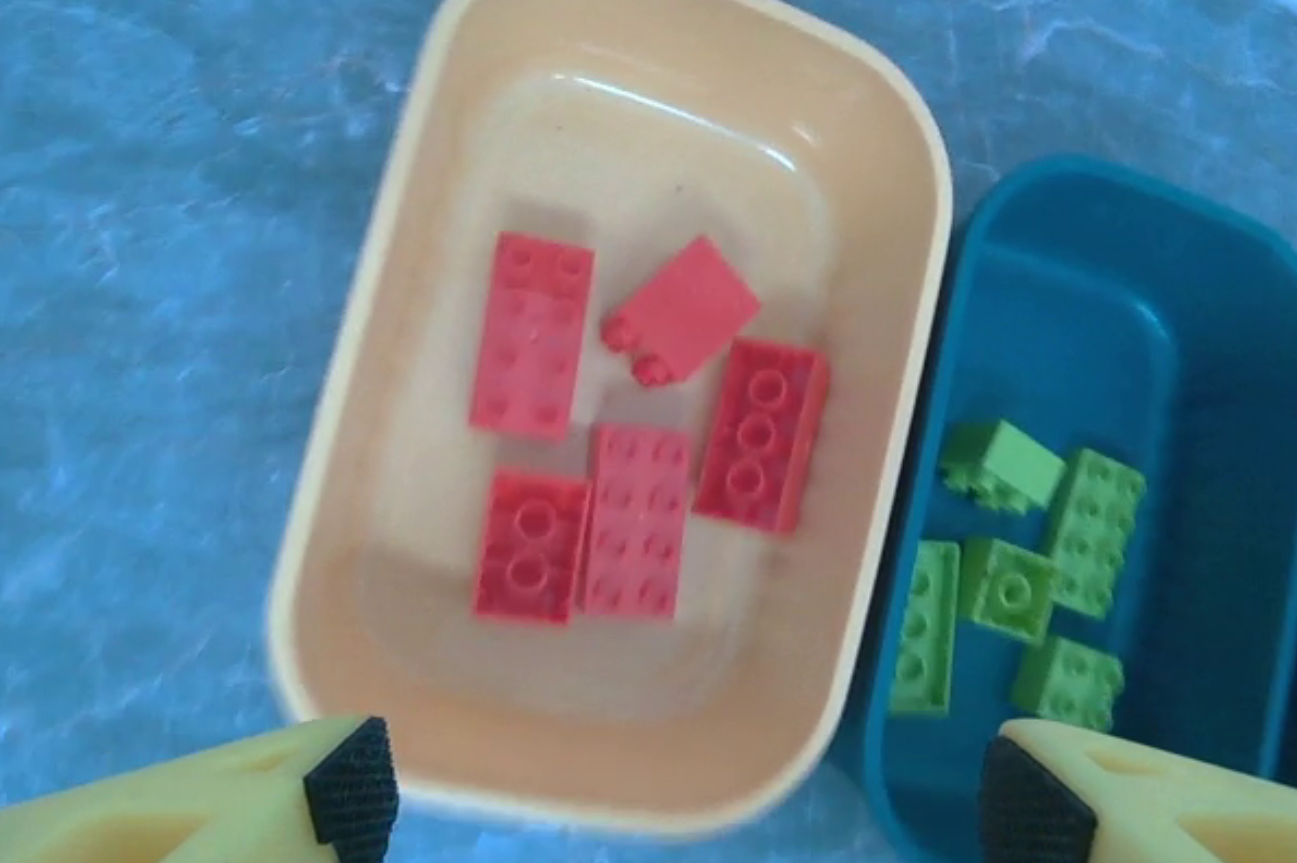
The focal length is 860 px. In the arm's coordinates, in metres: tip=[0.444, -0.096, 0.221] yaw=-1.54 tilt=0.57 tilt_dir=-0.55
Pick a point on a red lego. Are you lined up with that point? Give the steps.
Red lego: at (694, 308)
Going straight down, the gripper lands at: (498, 566)
Gap right in the image ≈ 0.062 m
Gap up in the image ≈ 0.081 m
Image right, in the arm's axes = (cos(yaw), sin(yaw)) = (cos(-1.54), sin(-1.54)) = (0.031, -1.000)
Image up, in the arm's axes = (-sin(yaw), cos(yaw)) = (1.000, 0.031)
Move = gap right * image right + gap up * image up = 0.062 * (0.031, -1.000) + 0.081 * (1.000, 0.031) = (0.083, -0.059) m
Goal = tip + move = (0.444, -0.096) + (0.083, -0.059) = (0.527, -0.155) m
Length of the move = sqrt(0.083^2 + (-0.059)^2) = 0.102 m
Lined up (within 0.02 m)? 0.102 >= 0.02, so no
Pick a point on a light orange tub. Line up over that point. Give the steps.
Light orange tub: at (615, 101)
Going straight down, the gripper lands at: (498, 566)
Gap right in the image ≈ 0.043 m
Gap up in the image ≈ 0.159 m
Image right, in the arm's axes = (cos(yaw), sin(yaw)) = (cos(-1.54), sin(-1.54)) = (0.031, -1.000)
Image up, in the arm's axes = (-sin(yaw), cos(yaw)) = (1.000, 0.031)
Move = gap right * image right + gap up * image up = 0.043 * (0.031, -1.000) + 0.159 * (1.000, 0.031) = (0.160, -0.038) m
Goal = tip + move = (0.444, -0.096) + (0.160, -0.038) = (0.604, -0.134) m
Length of the move = sqrt(0.160^2 + (-0.038)^2) = 0.164 m
Already lined up (within 0.02 m)? 0.164 >= 0.02, so no
